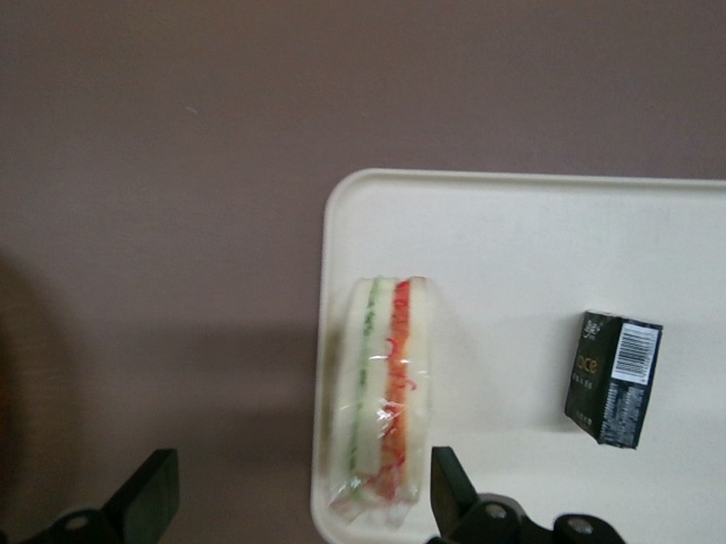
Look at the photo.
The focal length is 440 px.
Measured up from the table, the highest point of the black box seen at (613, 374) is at 4.9 centimetres.
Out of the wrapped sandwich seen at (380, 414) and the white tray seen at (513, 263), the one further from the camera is the white tray.
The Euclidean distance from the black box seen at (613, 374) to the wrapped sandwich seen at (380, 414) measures 13.8 centimetres.
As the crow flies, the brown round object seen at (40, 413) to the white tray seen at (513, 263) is 37.2 centimetres.
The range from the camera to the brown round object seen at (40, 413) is 33.6 centimetres.
